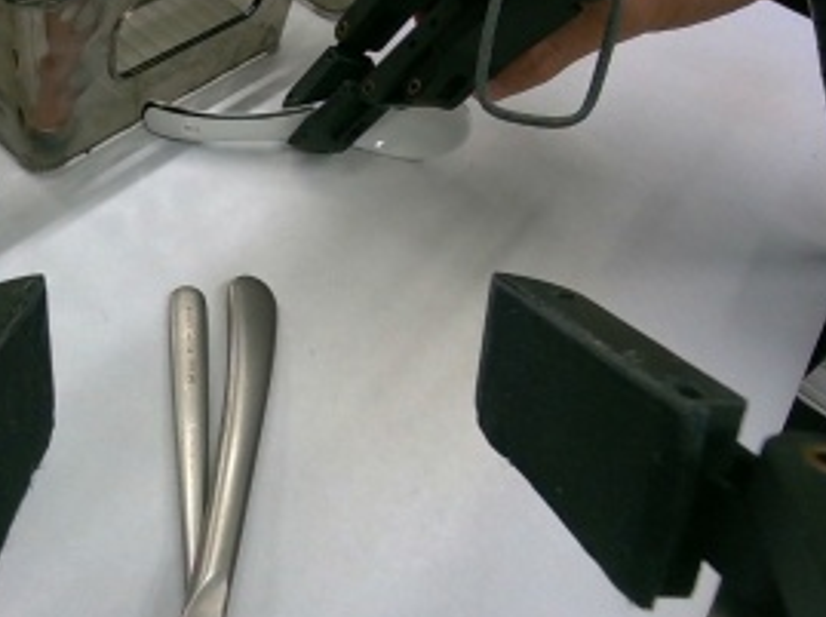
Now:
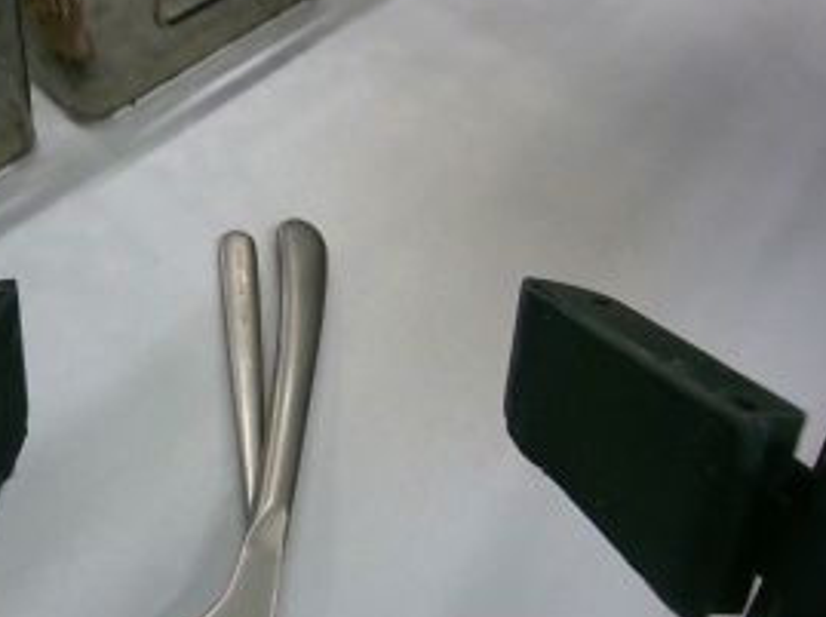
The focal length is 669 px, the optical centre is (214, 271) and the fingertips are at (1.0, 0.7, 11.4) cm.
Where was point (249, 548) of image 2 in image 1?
out of view
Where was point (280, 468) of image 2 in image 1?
[223, 533]
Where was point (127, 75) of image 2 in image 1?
[81, 125]
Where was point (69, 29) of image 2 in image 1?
[21, 82]
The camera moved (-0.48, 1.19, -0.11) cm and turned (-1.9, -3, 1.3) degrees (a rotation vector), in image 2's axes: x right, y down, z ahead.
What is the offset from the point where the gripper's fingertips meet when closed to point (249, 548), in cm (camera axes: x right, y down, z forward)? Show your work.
In image 1: out of view, so can't triangulate
Depth by eye ≈ 18.4 cm
Right of the camera = (x − centre x) × depth / focal length = (249 − 214) × 18.4 / 669 = 1.0 cm
Down from the camera = (y − centre y) × depth / focal length = (548 − 271) × 18.4 / 669 = 7.6 cm
From the fingertips = (right, down, depth) − fingertips = (1.0, 7.6, 18.4) − (1.0, 0.7, 11.4) = (0.0, 6.9, 7.0) cm
Would the fingertips close on that exact spot? no
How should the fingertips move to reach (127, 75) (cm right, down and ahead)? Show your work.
In image 1: (81, 125)
Lens distortion: small
Without the rotation = (81, 125) rotated by (1.9, 3, -1.3) degrees = (113, 106)
Parallax in y = 106 − 75 = 31 px
Pixels from centre = 106 − 271 = -165 px
Depth = (focal length × move down − pixels from centre × move ahead) / parallax = (669 × 1.19 − (-165) × (-0.11)) / 31 = (796.11 − 18.15) / 31 = 777.96 / 31 = 25.1 cm
Right of the camera = (x − centre x) × depth / focal length = (127 − 214) × 25.1 / 669 = -3.3 cm
Down from the camera = (y − centre y) × depth / focal length = (75 − 271) × 25.1 / 669 = -7.4 cm
From the fingertips = (right, down, depth) − fingertips = (-3.3, -7.4, 25.1) − (1.0, 0.7, 11.4) = (-4.3, -8.1, 13.7) cm
Would the fingertips close on that exact spot? no
